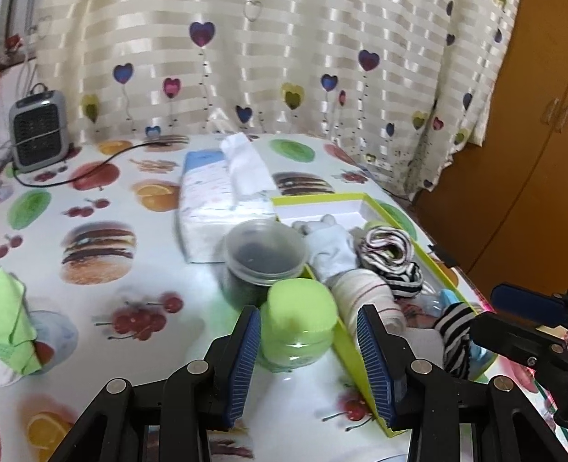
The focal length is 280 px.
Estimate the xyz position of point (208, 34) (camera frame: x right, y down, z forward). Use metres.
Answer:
(-0.184, -0.450, 0.521)

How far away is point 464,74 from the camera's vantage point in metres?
0.68

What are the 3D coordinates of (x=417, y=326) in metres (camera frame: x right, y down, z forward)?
(0.114, 0.083, 0.215)

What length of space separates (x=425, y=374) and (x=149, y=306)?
0.758ft

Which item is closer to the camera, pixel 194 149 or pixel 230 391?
pixel 230 391

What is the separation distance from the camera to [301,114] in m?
0.72

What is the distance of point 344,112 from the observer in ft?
2.51

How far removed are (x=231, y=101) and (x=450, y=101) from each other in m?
0.71

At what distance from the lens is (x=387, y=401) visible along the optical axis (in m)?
0.07

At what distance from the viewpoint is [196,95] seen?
1.962 feet

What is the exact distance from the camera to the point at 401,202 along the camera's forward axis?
883 mm

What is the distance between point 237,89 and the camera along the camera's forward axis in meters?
0.62

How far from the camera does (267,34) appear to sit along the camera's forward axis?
1.771 ft

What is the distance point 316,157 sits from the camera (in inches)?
20.85

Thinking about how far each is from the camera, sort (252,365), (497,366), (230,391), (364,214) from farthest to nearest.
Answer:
(364,214), (497,366), (252,365), (230,391)

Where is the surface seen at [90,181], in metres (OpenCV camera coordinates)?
(-0.300, -0.078, 0.358)

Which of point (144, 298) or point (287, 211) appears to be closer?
point (144, 298)

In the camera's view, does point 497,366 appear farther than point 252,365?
Yes

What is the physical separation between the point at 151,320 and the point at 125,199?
0.20 m

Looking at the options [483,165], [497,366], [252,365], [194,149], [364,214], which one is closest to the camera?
[252,365]

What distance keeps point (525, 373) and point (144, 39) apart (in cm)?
85.3

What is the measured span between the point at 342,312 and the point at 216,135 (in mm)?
460

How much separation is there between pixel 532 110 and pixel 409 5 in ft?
1.70
